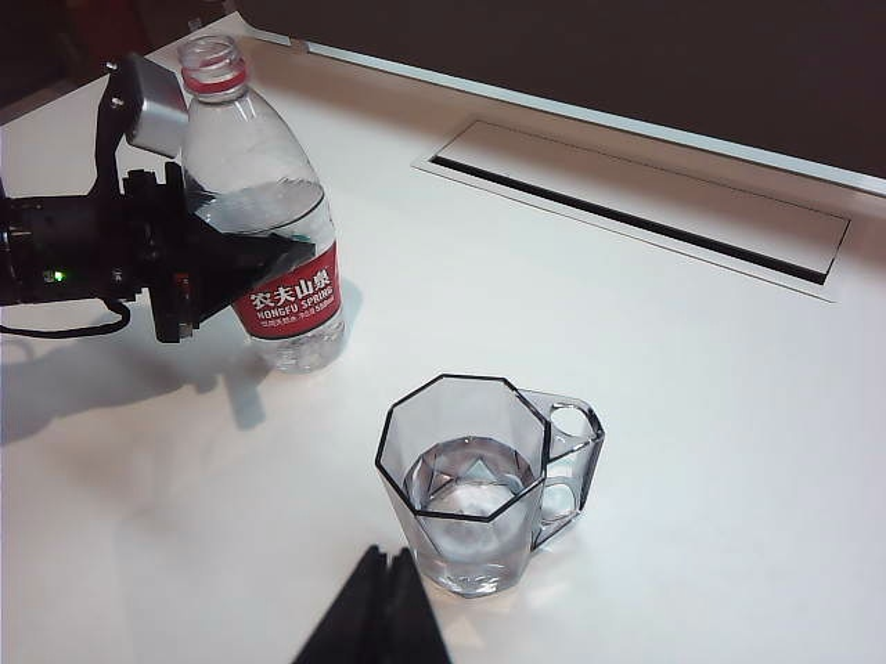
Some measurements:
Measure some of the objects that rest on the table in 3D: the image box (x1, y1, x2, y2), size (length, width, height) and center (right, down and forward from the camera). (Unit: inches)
1. clear glass mug: [375, 375, 605, 598]; [3.9, 3.0, 4.1]; [1.0, 3.4, 12.8] in

